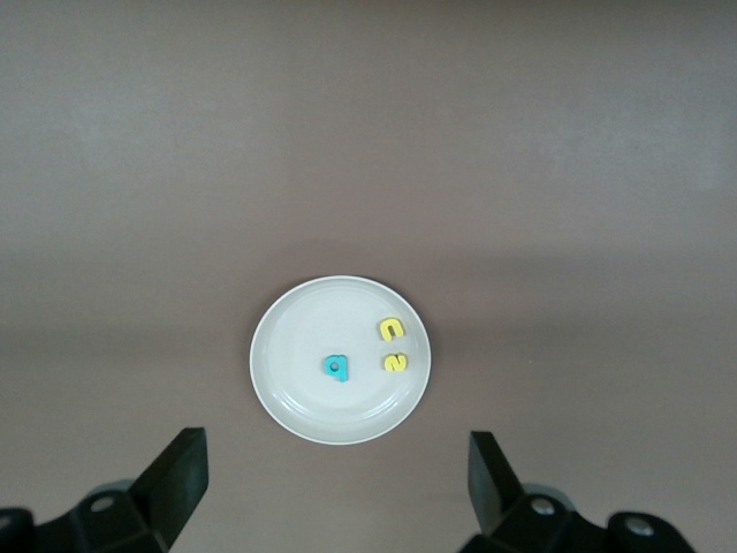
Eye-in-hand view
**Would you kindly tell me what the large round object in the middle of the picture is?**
A white plate

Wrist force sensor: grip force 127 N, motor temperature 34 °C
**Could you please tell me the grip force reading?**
127 N

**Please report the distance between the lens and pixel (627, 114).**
0.471 metres

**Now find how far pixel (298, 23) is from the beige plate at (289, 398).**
0.397 metres

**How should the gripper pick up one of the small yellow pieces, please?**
Pinch it gently by its edges

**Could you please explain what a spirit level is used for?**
A spirit level is used to check whether a surface is perfectly horizontal or vertical.

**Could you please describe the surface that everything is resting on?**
A plain, smooth greyish-brown surface

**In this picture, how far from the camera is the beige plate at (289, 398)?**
0.512 metres

